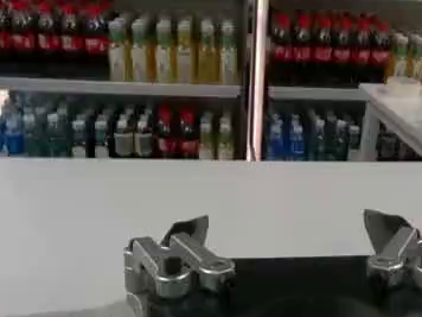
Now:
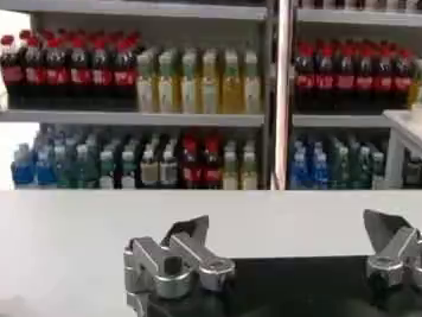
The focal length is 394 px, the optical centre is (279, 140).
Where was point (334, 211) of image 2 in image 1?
[303, 183]
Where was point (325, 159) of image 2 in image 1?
[301, 131]
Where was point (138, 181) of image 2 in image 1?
[111, 151]
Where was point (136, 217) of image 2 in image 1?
[103, 187]
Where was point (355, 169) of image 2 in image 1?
[330, 141]
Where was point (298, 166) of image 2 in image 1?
[274, 138]
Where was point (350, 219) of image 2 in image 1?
[318, 190]
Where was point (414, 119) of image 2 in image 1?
[389, 93]
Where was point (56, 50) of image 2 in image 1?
[22, 13]
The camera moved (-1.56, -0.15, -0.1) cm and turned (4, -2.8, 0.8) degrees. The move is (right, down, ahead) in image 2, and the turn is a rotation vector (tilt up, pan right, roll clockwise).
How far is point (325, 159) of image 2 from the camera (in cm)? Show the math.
In image 1: (301, 131)
Lens distortion: small
With the camera's turn undone = (301, 131) rotated by (-4, 2.8, -0.8) degrees = (320, 158)
Shift in x = 320 - 325 = -5 px, too small to triangulate
Depth by eye ≈ 143.6 cm
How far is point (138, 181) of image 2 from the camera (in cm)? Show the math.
In image 1: (111, 151)
Lens distortion: small
With the camera's turn undone = (111, 151) rotated by (-4, 2.8, -0.8) degrees = (133, 180)
Shift in x = 133 - 138 = -5 px, too small to triangulate
Depth by eye ≈ 140.6 cm
